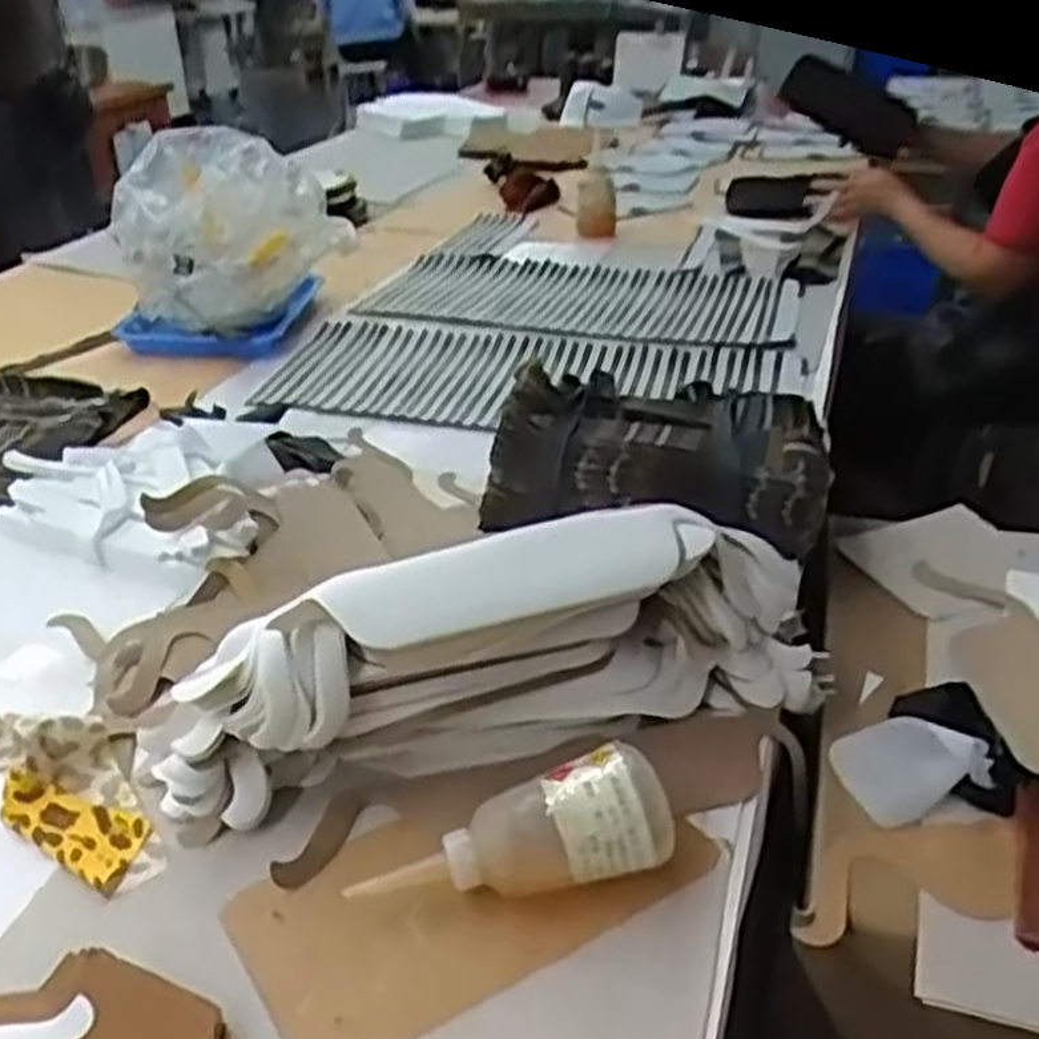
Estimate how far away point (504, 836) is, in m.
0.529
